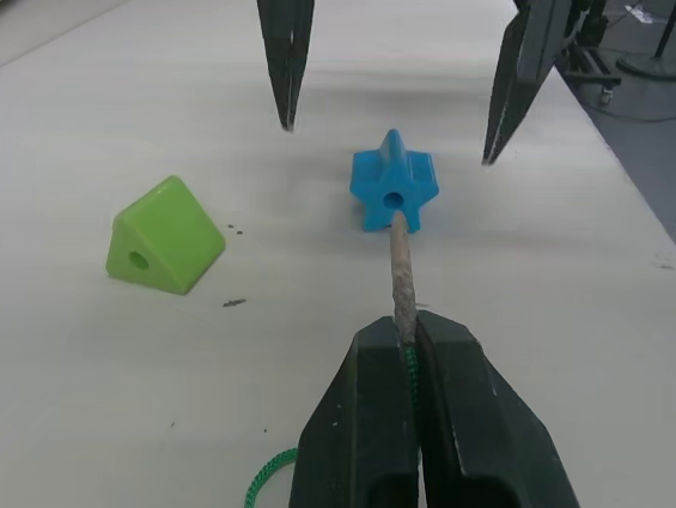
Question: For a robot that picked up the blue star-shaped block at pixel (394, 179), which way would it carry it to reach the lime green block at pixel (165, 239), left or right in the frame?
A: left
B: right
Answer: A

Question: is the lime green block at pixel (165, 239) too wide for a gripper opening of 7 cm?
A: No
B: Yes
Answer: A

